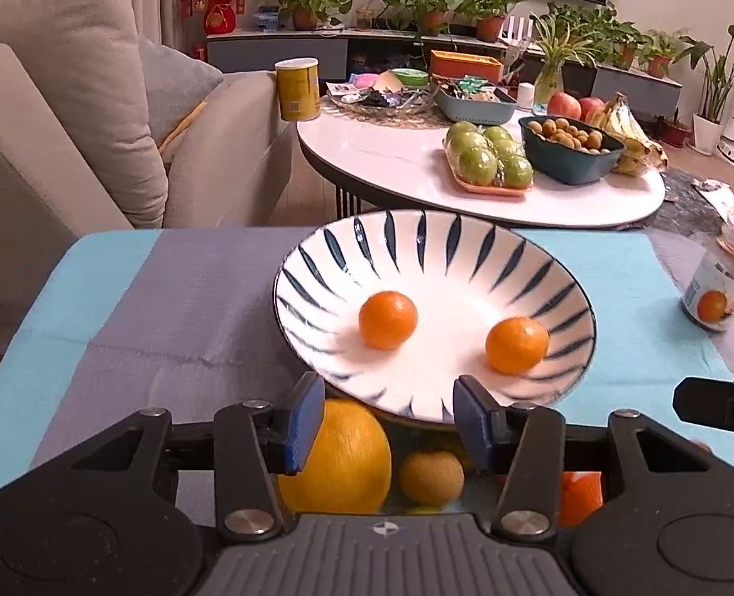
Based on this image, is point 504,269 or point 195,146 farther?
point 195,146

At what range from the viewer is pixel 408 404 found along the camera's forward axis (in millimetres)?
227

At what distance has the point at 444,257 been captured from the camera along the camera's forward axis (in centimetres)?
32.3

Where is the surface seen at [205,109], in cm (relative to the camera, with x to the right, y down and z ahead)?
(-25.7, -29.3, 66.8)

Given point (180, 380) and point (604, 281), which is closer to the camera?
point (180, 380)

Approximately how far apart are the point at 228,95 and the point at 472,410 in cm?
74.5

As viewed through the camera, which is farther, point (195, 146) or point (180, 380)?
point (195, 146)

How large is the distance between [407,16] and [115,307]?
2305mm

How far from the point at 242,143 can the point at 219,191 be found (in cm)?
11.6

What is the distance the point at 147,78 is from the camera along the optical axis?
583 millimetres

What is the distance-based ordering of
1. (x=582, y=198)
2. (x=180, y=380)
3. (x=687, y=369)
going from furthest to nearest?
(x=582, y=198)
(x=687, y=369)
(x=180, y=380)

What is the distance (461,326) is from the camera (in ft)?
0.925

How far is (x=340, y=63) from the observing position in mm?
2068

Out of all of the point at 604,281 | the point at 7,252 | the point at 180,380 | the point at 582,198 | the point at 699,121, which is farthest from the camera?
the point at 699,121

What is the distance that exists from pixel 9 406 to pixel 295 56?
2182mm

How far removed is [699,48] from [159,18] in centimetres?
311.2

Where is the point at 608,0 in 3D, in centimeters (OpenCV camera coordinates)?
(139.3, -172.2, 207.0)

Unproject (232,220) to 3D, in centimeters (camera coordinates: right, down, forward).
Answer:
(-23.2, -13.2, 78.0)

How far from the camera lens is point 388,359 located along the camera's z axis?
0.255 m

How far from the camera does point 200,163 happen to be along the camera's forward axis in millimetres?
623

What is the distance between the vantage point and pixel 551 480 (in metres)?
0.072

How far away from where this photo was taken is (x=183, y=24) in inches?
75.98

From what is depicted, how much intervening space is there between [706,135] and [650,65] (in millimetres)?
717
